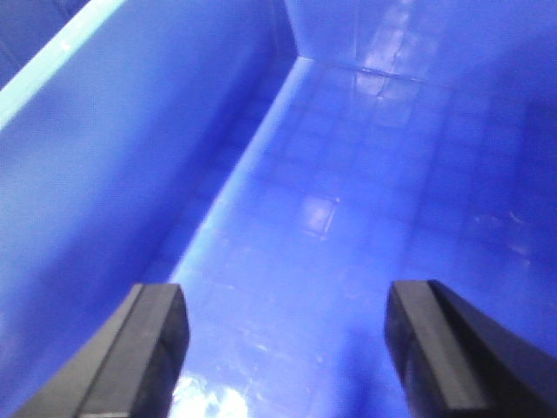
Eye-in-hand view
**For my depth test, please say which of point (426, 151) and point (192, 55) is the farther object. Reply in plain English.**
Probably point (426, 151).

**Would point (135, 59) be farther from the viewpoint than point (216, 47)?**
no

**How far is point (152, 327) from me, looking through this camera? Give it in meters. Reply in plain English.**
0.096 metres.

**Give the 3D distance separating point (476, 136) and point (426, 151). Give it in meters. Reply in plain English.**
Roughly 0.047 metres in a straight line.

**If I'm looking through this camera, how far away is point (209, 336)? Give it in meters. Reply in plain English.**
0.306 metres or so.

**depth from camera for point (476, 136)
Give it in meters. Reply in plain English.**
It's about 0.381 metres away.

